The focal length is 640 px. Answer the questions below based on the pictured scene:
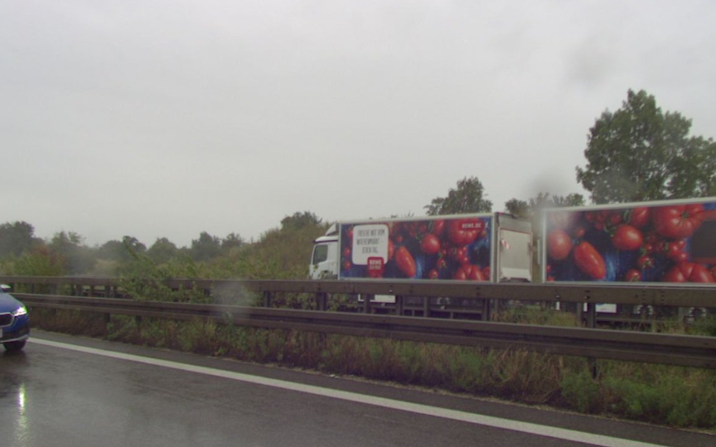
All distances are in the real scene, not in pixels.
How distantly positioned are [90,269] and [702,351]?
6812 cm

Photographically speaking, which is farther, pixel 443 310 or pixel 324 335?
pixel 443 310

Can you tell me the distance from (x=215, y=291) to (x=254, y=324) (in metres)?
1.22

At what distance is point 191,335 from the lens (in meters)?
10.7

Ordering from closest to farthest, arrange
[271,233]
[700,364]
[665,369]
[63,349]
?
1. [700,364]
2. [665,369]
3. [63,349]
4. [271,233]

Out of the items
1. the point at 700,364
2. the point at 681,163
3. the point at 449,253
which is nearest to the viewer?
the point at 700,364

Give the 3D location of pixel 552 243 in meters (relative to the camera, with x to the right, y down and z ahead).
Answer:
(6.32, 0.62, 20.78)

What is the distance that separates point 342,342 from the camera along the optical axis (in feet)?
29.4

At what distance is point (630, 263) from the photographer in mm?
18978

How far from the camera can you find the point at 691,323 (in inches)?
319

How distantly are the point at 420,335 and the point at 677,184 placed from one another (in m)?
46.6

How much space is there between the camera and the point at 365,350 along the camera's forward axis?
8.54m

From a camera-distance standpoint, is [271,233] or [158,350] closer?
[158,350]

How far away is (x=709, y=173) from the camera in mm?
54199

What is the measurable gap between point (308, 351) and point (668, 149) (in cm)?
4914

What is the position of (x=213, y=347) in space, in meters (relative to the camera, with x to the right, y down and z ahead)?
(-2.42, 2.02, 10.60)

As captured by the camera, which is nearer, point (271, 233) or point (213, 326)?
point (213, 326)

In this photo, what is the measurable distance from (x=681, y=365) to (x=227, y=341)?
7482 mm

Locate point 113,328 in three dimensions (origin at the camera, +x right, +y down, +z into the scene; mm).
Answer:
(-5398, 2251, 13976)

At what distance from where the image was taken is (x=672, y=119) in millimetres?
49296

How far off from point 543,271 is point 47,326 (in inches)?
570

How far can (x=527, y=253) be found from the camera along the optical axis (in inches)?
828

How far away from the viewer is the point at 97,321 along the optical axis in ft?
46.3
